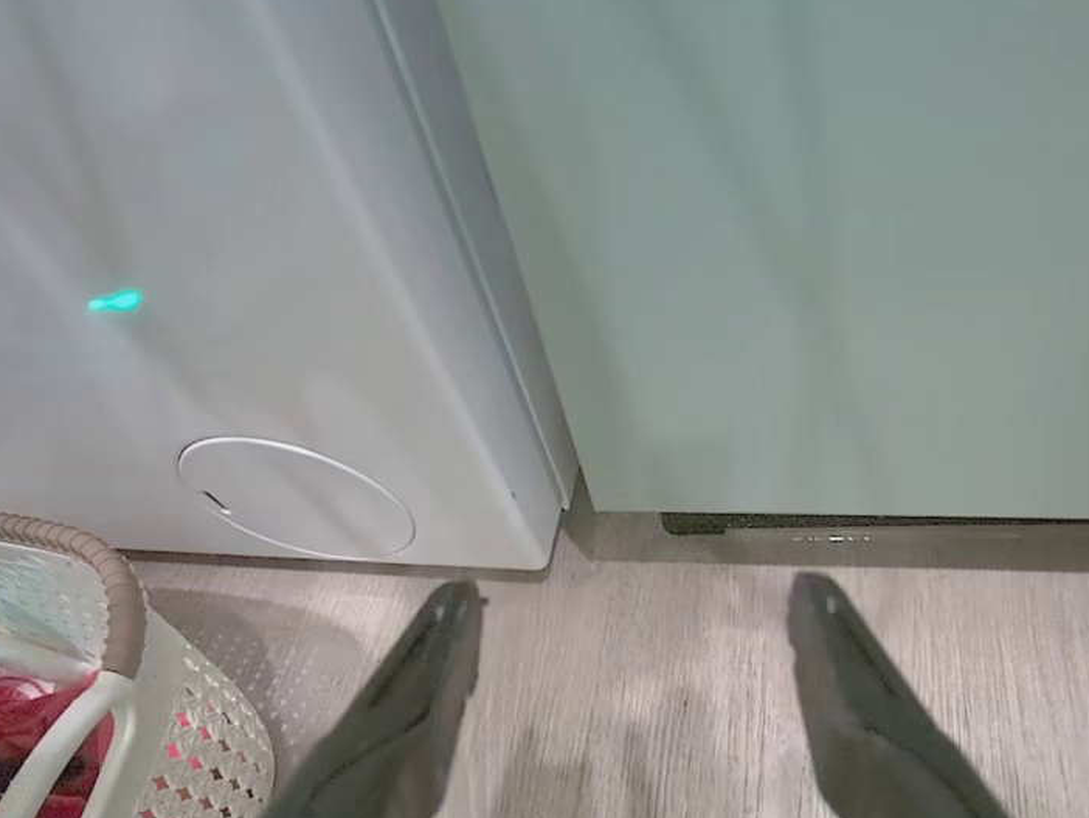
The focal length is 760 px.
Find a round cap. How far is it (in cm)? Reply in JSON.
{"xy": [297, 495], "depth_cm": 36.3}
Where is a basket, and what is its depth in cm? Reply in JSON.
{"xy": [149, 725], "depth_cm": 27.9}
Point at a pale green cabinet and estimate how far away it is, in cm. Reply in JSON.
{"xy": [1033, 227], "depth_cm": 19.8}
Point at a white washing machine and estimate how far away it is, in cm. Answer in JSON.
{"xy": [101, 149], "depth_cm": 20.4}
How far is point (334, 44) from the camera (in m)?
0.181
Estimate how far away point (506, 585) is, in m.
0.439
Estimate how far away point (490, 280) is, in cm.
25.1
